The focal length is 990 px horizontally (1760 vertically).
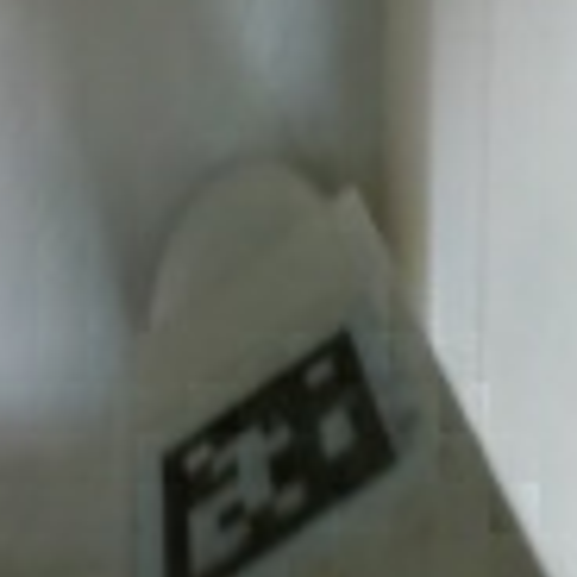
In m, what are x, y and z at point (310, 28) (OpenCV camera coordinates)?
(0.003, -0.021, 0.143)

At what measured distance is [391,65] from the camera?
0.144m

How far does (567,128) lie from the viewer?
0.123 metres

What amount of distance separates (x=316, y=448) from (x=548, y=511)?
0.160 ft

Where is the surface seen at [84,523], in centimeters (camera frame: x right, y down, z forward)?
(-3.1, 2.0, 14.9)

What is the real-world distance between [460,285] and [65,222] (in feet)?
0.187

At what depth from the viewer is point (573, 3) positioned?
0.396 ft

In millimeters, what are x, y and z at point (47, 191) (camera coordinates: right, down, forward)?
(-35, -8, 142)

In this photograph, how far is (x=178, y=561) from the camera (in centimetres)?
9.1

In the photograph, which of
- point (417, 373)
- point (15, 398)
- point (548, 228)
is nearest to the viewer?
point (417, 373)

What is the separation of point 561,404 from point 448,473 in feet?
0.164

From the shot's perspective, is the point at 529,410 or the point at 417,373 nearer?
the point at 417,373

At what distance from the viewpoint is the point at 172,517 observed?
97 millimetres

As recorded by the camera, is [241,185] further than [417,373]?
Yes

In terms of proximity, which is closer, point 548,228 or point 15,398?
point 548,228

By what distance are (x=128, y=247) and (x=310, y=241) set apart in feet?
0.100

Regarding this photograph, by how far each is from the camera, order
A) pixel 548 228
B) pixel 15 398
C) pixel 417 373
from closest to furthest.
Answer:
pixel 417 373, pixel 548 228, pixel 15 398

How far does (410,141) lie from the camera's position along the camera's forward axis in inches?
5.22

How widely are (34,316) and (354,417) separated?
6.5 centimetres

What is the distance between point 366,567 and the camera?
79 mm

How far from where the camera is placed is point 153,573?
92 mm

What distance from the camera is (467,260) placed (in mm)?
124
